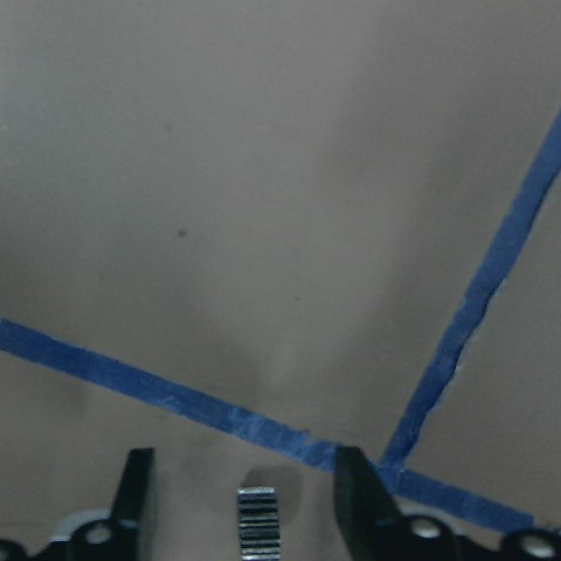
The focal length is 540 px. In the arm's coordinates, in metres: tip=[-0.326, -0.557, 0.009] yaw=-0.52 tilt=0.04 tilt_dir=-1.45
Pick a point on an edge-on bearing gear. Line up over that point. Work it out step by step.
Edge-on bearing gear: at (257, 524)
Going straight down, the gripper lands at: (238, 449)
Offset right in the picture ≈ 0.005 m
Offset up in the picture ≈ -0.026 m
Picture right, in the arm's axes = (cos(yaw), sin(yaw)) = (cos(-0.52), sin(-0.52)) = (0.868, -0.497)
Picture up, in the arm's axes = (-sin(yaw), cos(yaw)) = (0.497, 0.868)
Move = offset right × picture right + offset up × picture up = 0.005 × (0.868, -0.497) + (-0.026) × (0.497, 0.868) = (-0.009, -0.025) m
Goal = tip + move = (-0.326, -0.557) + (-0.009, -0.025) = (-0.335, -0.582) m
Length of the move = √((-0.009)² + (-0.025)²) = 0.027 m
Lined up before moving (within 0.02 m)? 0.027 ≥ 0.02, so no
